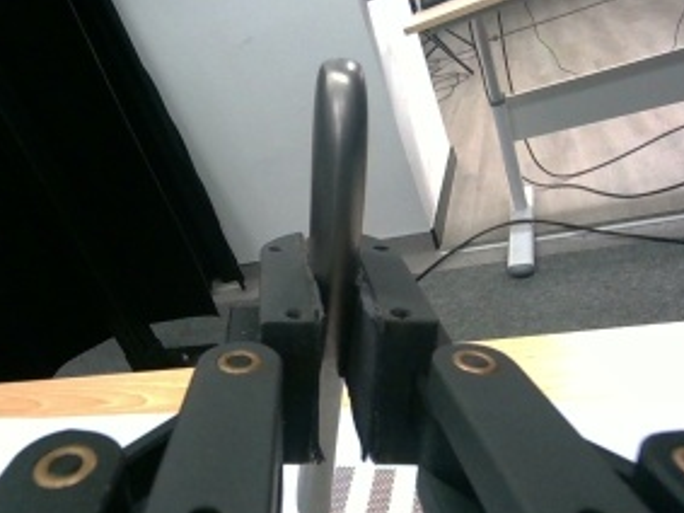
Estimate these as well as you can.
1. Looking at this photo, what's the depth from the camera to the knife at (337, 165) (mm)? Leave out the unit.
84
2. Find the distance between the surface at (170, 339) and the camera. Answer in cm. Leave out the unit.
173.9
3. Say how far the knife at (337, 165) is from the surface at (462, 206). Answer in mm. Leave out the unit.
2015
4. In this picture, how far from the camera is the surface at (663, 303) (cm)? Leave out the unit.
127.0
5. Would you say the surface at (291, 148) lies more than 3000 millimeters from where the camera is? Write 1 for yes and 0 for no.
0
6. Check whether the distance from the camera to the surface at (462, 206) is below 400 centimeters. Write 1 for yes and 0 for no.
1
